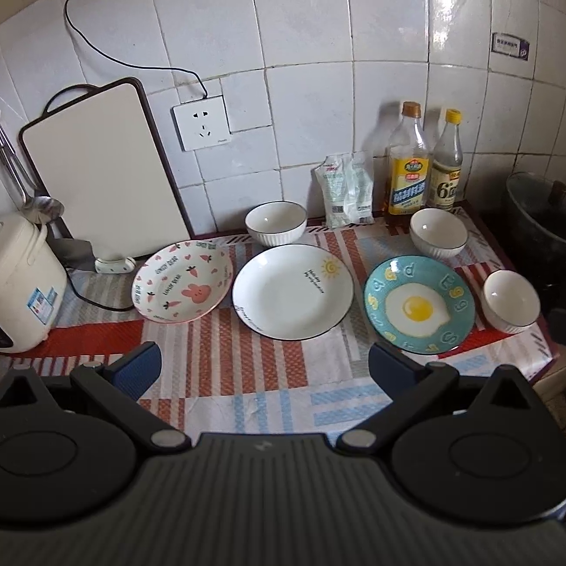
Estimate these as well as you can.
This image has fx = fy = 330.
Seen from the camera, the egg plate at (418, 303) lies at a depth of fifty-one centimetres.
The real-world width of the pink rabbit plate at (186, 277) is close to twenty centimetres.
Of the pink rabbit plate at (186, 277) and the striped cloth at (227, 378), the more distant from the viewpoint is the pink rabbit plate.
